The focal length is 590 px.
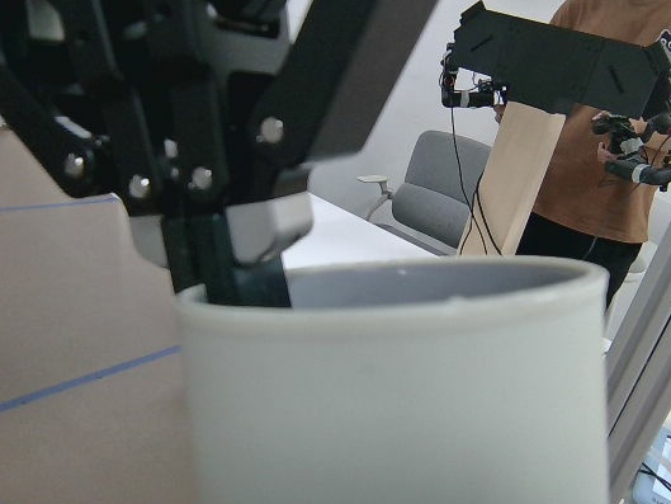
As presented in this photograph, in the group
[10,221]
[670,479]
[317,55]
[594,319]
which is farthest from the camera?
[10,221]

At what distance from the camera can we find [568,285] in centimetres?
10.0

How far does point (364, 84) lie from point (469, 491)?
3.70 inches

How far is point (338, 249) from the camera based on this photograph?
4.240 feet

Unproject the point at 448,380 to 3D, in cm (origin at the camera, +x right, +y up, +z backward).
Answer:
(2.3, -2.6, -11.9)

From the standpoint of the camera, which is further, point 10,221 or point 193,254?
point 10,221

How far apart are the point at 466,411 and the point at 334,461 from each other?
2.9 centimetres

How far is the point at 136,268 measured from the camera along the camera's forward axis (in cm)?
78.4

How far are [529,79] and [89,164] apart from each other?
1098mm

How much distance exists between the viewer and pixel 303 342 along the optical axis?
0.395ft

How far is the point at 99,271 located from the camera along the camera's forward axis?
75.5cm

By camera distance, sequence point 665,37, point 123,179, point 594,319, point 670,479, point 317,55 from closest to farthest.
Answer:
point 594,319 < point 317,55 < point 123,179 < point 670,479 < point 665,37

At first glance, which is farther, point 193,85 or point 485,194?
point 485,194

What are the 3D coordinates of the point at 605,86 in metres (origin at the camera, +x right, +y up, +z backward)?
(0.485, 0.297, -1.038)

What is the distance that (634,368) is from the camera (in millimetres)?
480

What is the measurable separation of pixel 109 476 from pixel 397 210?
211.8cm

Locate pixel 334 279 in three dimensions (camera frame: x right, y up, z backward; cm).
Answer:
(0.0, -1.0, -22.0)

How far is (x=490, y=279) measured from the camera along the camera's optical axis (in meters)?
0.148

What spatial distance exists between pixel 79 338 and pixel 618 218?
51.34 inches

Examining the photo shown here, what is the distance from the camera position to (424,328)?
4.64 inches

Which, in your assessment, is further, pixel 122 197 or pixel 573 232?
pixel 573 232

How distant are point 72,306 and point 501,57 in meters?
0.899

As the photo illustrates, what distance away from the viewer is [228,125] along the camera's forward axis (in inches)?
5.71
